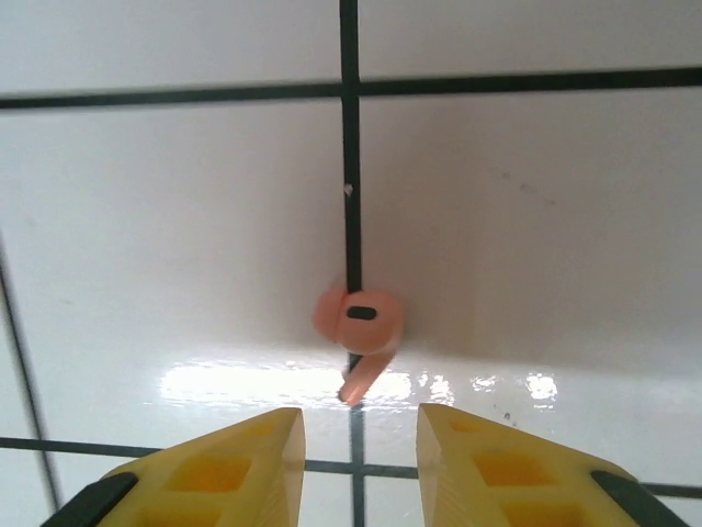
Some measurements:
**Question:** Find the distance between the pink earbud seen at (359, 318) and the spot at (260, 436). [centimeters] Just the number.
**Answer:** 3.8

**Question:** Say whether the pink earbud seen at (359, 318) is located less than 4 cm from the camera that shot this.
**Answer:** No.

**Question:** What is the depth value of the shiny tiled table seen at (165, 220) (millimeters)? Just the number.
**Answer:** 109

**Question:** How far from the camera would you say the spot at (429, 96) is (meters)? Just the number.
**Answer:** 0.094

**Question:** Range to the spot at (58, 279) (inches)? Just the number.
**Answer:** 4.6

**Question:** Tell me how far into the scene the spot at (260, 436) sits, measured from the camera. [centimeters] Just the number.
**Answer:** 7.5

